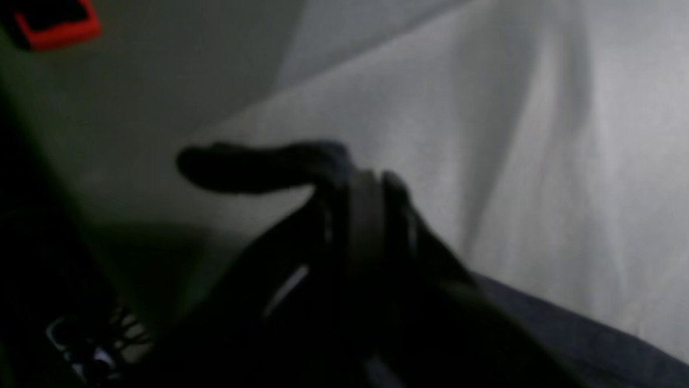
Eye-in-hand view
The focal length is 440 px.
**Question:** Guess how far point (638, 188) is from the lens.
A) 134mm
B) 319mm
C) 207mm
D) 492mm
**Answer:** B) 319mm

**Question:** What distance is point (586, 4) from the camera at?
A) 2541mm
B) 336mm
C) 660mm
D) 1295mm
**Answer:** B) 336mm

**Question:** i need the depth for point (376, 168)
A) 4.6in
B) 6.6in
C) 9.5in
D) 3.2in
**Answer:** C) 9.5in

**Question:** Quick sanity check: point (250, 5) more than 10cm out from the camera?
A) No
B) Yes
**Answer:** B) Yes

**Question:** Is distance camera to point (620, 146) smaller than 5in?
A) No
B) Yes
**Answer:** A) No

